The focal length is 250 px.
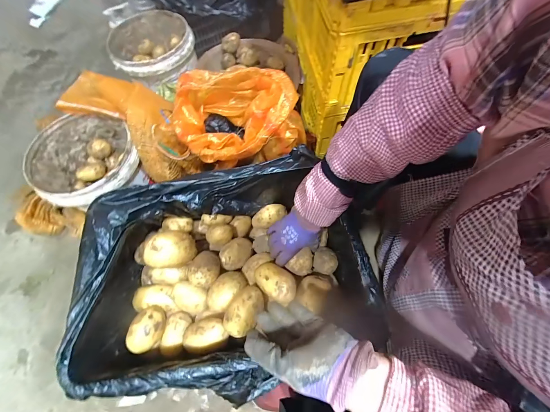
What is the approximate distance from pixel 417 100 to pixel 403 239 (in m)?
0.305

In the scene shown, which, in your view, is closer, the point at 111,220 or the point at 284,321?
the point at 284,321

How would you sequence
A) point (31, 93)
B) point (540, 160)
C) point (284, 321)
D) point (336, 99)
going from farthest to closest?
point (31, 93) → point (336, 99) → point (284, 321) → point (540, 160)

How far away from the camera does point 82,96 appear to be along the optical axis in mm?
672

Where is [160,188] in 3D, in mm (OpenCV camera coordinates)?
(-240, -37, 521)

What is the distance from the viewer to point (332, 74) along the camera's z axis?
54.5 cm

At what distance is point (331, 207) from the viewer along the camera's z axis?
428 mm

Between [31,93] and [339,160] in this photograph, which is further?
[31,93]

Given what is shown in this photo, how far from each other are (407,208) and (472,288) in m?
0.236

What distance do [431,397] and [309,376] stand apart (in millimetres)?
102

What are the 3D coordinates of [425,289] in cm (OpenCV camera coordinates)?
(20.8, 11.6, 34.3)

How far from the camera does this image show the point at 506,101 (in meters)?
0.179

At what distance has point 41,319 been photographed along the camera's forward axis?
690 millimetres

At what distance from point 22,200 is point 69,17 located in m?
1.261

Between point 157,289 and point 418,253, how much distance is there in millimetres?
535

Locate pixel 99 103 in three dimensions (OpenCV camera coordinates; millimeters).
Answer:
(-477, -280, 675)

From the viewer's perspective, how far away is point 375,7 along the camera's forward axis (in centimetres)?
43.1

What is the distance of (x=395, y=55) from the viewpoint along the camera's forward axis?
416 millimetres

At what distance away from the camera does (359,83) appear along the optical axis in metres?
0.466

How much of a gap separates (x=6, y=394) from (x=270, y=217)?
0.788 meters

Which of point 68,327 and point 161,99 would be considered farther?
point 161,99

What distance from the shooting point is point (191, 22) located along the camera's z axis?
36.47 inches

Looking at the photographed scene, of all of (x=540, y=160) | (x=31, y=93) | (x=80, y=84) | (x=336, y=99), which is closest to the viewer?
(x=540, y=160)
